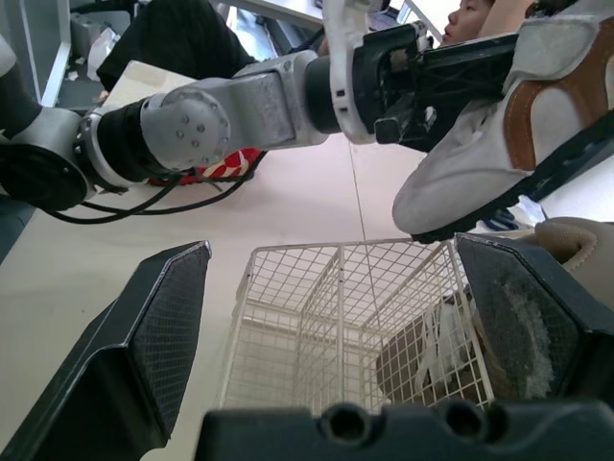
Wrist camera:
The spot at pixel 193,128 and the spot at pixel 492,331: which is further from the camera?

the spot at pixel 193,128

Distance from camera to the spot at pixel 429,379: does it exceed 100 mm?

yep

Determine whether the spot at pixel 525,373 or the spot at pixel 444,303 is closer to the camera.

the spot at pixel 525,373

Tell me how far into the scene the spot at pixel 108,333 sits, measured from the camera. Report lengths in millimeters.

~61 mm

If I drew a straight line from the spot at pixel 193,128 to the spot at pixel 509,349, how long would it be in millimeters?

~220 mm

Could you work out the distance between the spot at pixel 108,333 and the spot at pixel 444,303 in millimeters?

~268 mm

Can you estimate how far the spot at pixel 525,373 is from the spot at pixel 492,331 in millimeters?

~13 mm

